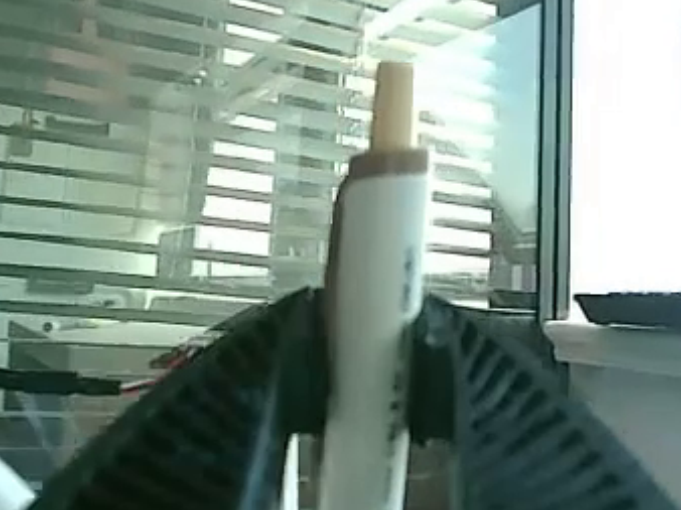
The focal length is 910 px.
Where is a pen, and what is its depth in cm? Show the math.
Position in the image: (373, 244)
Edges: (328, 342), (412, 348)
Apparent size = sqrt((412 - 328)**2 + (348 - 342)**2) = 84 px
Physical size ~ 1.1 cm
Depth = focal length * physical size / apparent size = 910 * 1.1 / 84 = 11.9 cm
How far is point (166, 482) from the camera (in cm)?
8.9
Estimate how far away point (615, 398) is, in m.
0.677
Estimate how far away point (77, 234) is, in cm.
61.1
